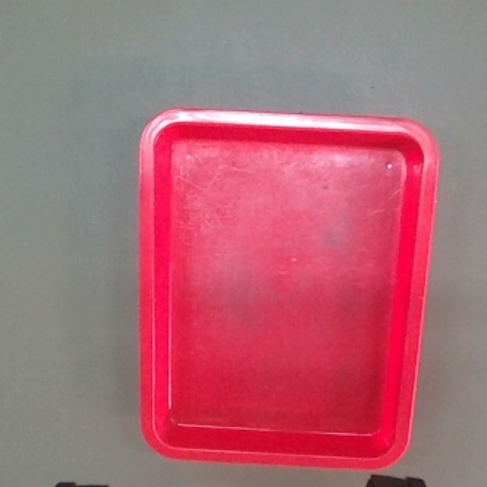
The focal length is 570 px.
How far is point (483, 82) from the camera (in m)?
0.508
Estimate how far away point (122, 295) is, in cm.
56.0
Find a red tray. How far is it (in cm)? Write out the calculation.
Pixel: (288, 222)
Endpoints: (273, 462), (291, 115)
Span in the image = √((291 − 273)² + (462 − 115)²) = 347 px
True span ≈ 33.0 cm
Depth = focal length × true span ÷ span in the image = 570 × 33.0 ÷ 347 = 54.2 cm
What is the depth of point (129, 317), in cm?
56.5
